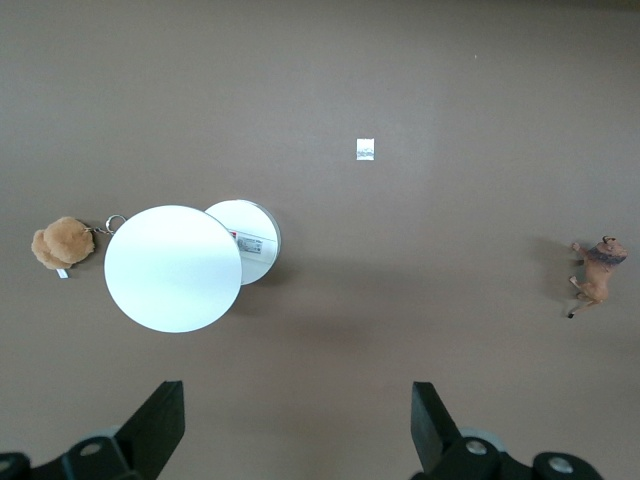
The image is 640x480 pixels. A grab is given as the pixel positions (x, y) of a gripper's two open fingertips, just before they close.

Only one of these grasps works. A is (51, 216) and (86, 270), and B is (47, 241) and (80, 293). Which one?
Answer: A

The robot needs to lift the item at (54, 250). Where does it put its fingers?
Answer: [[53, 218], [83, 269]]

